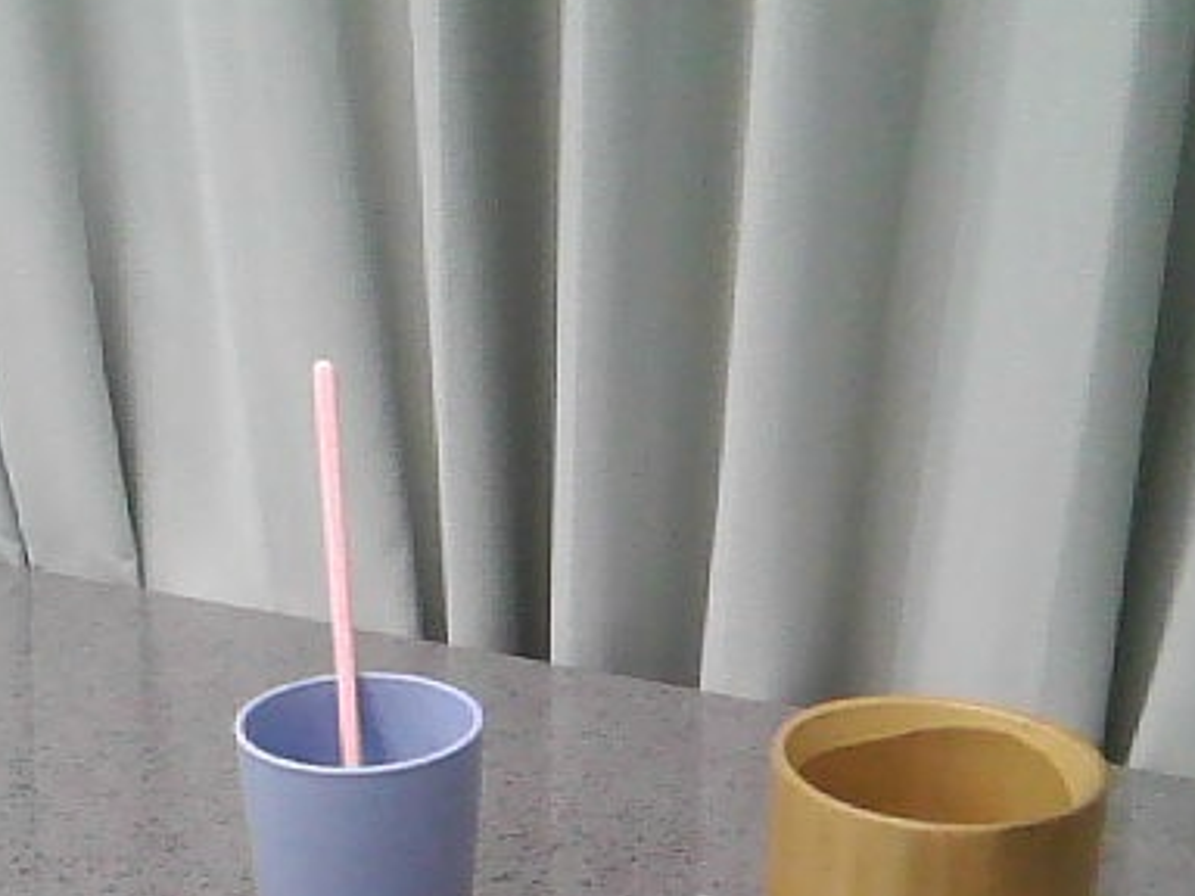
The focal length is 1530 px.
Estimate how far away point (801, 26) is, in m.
0.651
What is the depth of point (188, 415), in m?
0.899
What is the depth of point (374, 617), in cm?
86.6
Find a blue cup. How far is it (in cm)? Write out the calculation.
Location: (359, 850)
Endpoints: (257, 862), (474, 849)
Apparent span = sqrt((474 - 257)**2 + (862 - 849)**2) = 217 px
Real span ~ 6.7 cm
Depth = focal length * real span / apparent span = 1530 * 6.7 / 217 = 47.2 cm
